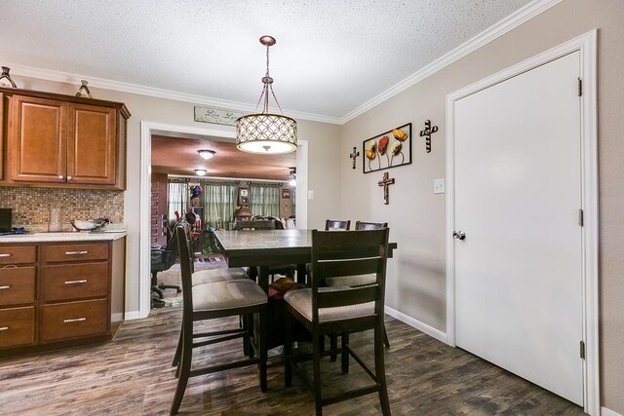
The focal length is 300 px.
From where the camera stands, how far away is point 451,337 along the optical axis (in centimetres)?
238

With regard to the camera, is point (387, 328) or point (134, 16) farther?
point (387, 328)

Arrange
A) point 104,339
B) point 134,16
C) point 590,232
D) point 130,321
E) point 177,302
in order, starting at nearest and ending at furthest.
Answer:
point 590,232, point 134,16, point 104,339, point 130,321, point 177,302

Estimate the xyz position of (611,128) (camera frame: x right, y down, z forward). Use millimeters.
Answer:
(1531, -408, 1507)

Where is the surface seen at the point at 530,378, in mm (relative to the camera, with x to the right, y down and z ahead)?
(1373, 1070, 1851)

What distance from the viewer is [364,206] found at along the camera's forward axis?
357cm

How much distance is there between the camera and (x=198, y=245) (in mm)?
8016

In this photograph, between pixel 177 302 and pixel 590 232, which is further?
pixel 177 302

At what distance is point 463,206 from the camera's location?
2291 millimetres

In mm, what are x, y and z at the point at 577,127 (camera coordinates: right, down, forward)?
(1464, -446, 1626)

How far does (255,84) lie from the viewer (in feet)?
9.75

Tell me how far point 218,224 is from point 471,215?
8.32 metres

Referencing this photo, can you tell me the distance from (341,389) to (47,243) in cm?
237

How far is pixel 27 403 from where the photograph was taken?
1642 mm

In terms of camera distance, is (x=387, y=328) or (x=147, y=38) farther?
(x=387, y=328)

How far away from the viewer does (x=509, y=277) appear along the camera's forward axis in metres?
1.97

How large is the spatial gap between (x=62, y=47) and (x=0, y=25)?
1.11ft

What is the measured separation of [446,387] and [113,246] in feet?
9.24

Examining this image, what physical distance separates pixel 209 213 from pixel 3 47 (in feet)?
23.5

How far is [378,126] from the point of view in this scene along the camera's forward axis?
332cm

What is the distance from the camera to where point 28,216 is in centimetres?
268

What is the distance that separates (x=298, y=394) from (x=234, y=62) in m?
2.55

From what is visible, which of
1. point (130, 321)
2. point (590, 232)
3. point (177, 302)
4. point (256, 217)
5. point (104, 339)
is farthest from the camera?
point (256, 217)
